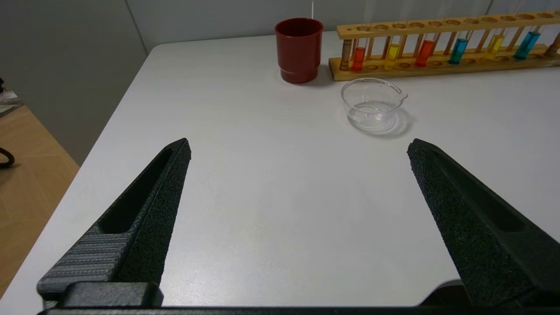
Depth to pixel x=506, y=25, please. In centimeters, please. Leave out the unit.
44.0
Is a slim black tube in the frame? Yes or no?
No.
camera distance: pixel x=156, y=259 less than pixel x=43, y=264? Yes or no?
Yes.
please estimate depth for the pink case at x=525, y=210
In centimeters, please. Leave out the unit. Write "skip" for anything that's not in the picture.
skip
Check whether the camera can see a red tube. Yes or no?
Yes.
